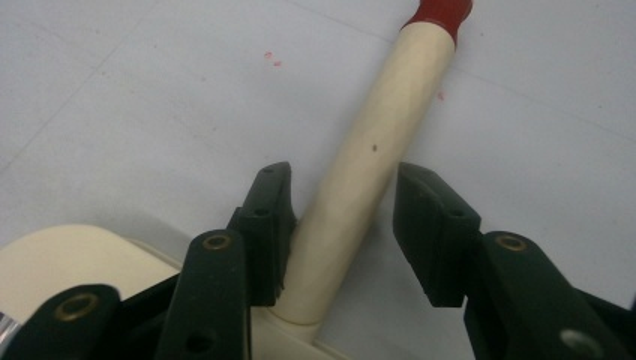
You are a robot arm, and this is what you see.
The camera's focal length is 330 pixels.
The surface at column 135, row 182 and the surface at column 200, row 273: which of them is farther from the lens?
(A) the surface at column 135, row 182 (B) the surface at column 200, row 273
A
Taking depth into account, what's the distance between the surface at column 200, row 273 and the surface at column 368, row 330?
(A) 6 inches (B) 3 inches
B
How long would a straight line from the surface at column 135, row 182 to the surface at column 603, row 203 be?
(A) 2 inches (B) 7 inches (C) 1 inch (D) 4 inches
B
What is the distance between the camera and the surface at column 603, row 203?
(A) 5 inches (B) 8 inches (C) 3 inches
A
How far are the surface at column 24, row 222 and the surface at column 342, row 41 from each other?
(A) 3 inches (B) 6 inches
B
So how far away from us is the surface at column 24, row 222 in this picture?
(A) 5 inches (B) 3 inches (C) 2 inches (D) 1 inch
A
From where this photo was taken, how far away is the surface at column 342, row 41?
(A) 6 inches (B) 10 inches
A
